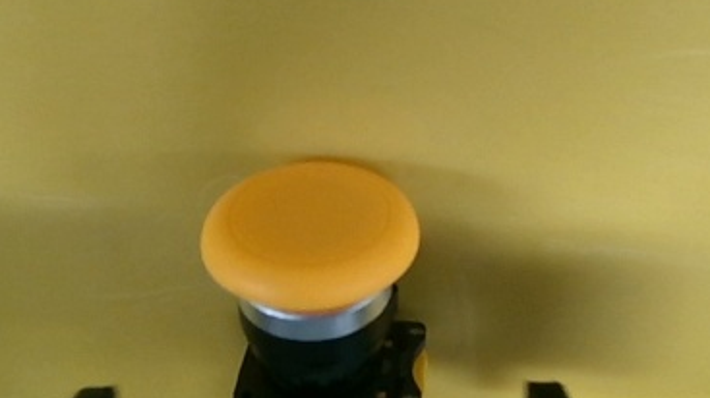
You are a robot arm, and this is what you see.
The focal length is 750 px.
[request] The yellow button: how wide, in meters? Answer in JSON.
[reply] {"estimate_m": 0.038}
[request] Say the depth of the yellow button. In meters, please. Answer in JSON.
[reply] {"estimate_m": 0.132}
